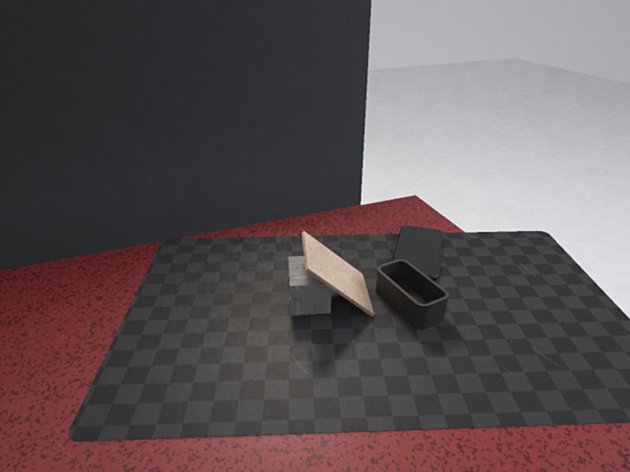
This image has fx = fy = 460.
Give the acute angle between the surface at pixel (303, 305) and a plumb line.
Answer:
0 deg.
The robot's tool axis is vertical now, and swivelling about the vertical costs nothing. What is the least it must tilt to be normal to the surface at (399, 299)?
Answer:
90 deg.
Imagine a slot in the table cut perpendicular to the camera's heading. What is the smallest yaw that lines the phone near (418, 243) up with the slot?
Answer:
74 deg.
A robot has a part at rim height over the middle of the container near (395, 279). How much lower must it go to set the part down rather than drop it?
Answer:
3.5 cm.
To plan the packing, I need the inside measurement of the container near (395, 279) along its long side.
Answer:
9.4 cm.
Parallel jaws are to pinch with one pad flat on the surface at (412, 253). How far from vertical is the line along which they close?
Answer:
0 deg.
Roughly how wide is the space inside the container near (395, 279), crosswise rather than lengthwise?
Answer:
4.3 cm.
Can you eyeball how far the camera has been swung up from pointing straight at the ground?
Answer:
59 deg.
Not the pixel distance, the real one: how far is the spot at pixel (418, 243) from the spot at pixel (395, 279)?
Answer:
11.2 cm.
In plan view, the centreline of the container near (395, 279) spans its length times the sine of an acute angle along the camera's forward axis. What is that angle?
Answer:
62 deg.
